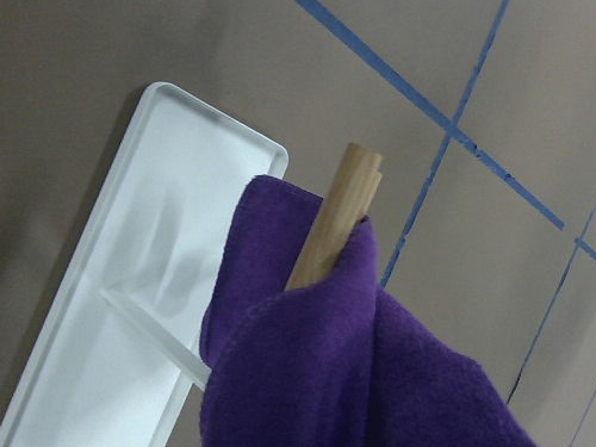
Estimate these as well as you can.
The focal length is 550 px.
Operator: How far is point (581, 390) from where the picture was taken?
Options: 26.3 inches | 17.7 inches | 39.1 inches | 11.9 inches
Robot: 39.1 inches
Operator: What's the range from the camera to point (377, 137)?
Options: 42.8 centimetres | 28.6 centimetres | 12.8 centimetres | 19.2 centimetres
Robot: 42.8 centimetres
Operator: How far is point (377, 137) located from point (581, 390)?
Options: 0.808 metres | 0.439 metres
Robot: 0.808 metres
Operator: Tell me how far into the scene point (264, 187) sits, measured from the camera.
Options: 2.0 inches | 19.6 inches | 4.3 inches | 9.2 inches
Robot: 9.2 inches
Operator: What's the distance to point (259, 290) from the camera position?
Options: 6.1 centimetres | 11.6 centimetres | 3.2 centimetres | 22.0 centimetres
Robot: 22.0 centimetres
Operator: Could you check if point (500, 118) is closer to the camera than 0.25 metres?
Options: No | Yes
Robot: No
